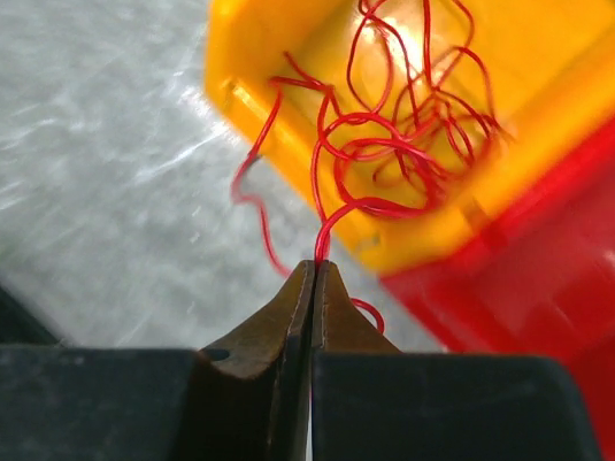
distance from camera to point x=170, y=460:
0.032m
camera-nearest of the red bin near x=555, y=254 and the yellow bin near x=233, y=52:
The yellow bin
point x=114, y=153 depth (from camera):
0.266m
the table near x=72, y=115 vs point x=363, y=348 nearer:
Point x=363, y=348
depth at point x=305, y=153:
0.197m
